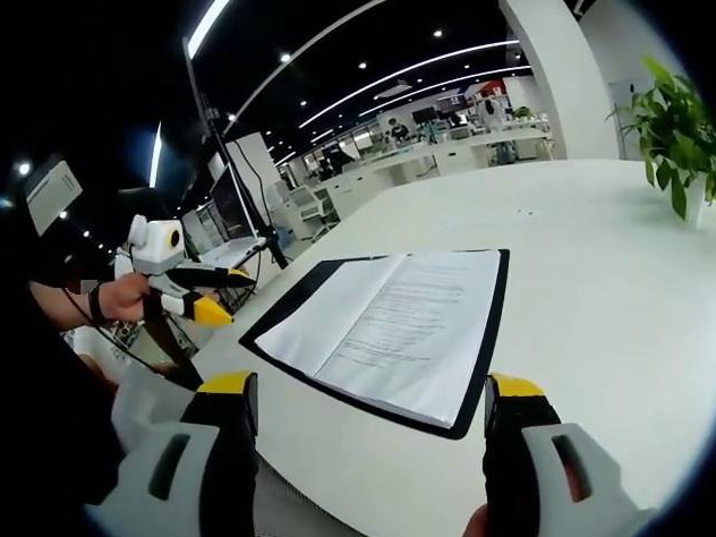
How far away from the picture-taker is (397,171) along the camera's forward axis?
314.2 centimetres

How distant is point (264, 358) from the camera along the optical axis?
384 millimetres

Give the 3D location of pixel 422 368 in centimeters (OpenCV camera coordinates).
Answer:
(6.7, 10.6, 23.1)

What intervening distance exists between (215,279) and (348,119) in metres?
6.138

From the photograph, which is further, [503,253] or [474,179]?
[474,179]

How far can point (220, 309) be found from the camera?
0.235 m

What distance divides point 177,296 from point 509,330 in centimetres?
38.7

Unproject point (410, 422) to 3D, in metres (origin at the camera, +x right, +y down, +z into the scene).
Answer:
(0.050, 0.148, 0.194)

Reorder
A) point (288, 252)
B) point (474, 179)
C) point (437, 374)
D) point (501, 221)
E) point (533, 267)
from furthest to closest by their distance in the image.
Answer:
point (288, 252), point (474, 179), point (501, 221), point (533, 267), point (437, 374)

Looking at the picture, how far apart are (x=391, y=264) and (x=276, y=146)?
18.749 ft

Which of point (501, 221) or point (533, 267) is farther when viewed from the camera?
point (501, 221)

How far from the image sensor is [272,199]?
3878 millimetres

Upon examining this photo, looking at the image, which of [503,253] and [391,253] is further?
[391,253]

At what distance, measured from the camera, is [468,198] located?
643 mm

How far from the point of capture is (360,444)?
0.191 m

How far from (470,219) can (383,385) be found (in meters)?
0.446

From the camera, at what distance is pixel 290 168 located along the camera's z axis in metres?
5.191

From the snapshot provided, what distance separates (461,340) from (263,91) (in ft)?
14.381

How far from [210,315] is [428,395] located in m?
0.244

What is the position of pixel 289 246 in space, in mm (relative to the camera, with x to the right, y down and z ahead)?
(-1166, -379, 3960)

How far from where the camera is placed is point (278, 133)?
4.821 m

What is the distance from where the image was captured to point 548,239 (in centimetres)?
32.4

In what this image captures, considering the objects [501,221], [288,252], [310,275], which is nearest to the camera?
[501,221]
